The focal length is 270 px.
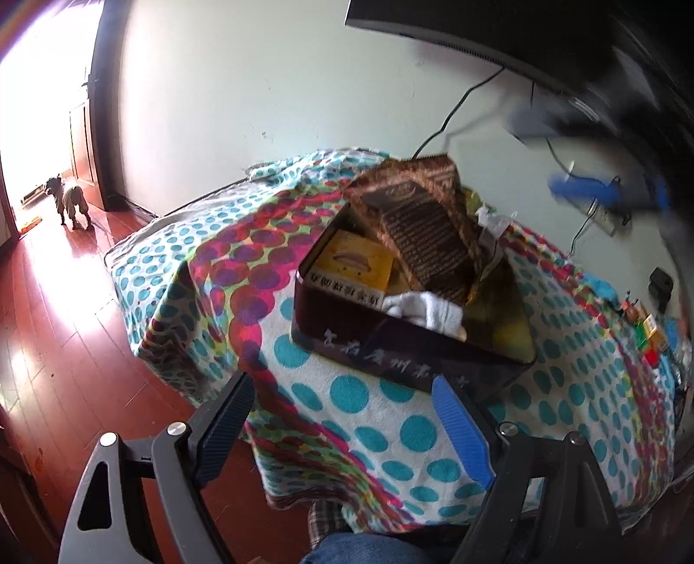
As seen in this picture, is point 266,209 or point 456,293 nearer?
point 456,293

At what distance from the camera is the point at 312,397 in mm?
162

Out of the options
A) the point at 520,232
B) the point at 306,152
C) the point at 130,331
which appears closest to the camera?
the point at 130,331

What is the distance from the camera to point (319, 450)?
23.3 cm

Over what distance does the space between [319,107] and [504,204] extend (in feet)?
1.565

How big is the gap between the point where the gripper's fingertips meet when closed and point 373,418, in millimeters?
46

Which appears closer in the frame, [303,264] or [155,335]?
[303,264]

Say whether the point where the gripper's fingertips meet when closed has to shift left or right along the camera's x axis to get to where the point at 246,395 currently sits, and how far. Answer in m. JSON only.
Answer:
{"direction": "left", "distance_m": 0.040}

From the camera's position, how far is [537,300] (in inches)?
10.89

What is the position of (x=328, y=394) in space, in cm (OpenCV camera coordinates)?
(-0.9, 5.9, 15.7)

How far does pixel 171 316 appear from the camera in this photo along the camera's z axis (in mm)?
265

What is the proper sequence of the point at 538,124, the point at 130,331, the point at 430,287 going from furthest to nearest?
the point at 130,331 → the point at 430,287 → the point at 538,124

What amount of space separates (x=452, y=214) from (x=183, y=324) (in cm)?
30.6

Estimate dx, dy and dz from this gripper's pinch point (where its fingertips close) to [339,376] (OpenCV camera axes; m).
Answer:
(-0.002, 0.013, 0.031)

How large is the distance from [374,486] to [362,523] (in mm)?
218

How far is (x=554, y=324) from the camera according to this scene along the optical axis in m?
0.252

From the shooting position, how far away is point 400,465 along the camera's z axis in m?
0.150

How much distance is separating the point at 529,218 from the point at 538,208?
0.032 meters

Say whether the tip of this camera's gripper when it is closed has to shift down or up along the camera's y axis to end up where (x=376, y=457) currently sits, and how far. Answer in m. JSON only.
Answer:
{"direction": "down", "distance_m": 0.074}

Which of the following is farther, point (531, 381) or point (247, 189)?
point (247, 189)

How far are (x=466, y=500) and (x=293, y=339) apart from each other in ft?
0.580

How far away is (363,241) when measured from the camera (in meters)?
0.206

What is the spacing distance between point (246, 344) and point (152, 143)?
128.2cm

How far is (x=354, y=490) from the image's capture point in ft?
0.946

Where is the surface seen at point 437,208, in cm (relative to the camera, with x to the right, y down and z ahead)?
(6.4, -6.1, 16.3)

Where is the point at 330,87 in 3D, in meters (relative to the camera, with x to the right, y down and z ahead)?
(-0.028, -0.490, 0.472)

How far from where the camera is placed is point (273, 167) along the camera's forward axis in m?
0.616
